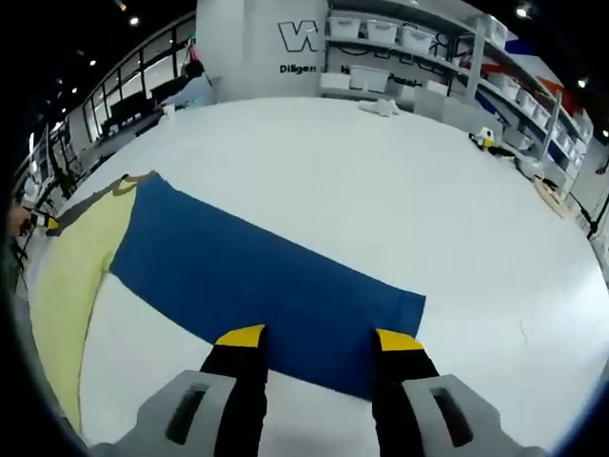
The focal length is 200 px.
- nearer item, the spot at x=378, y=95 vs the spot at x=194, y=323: the spot at x=194, y=323
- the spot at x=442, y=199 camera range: 24.7 centimeters
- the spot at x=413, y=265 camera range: 17.1 centimeters
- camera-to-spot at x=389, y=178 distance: 27.1 centimeters
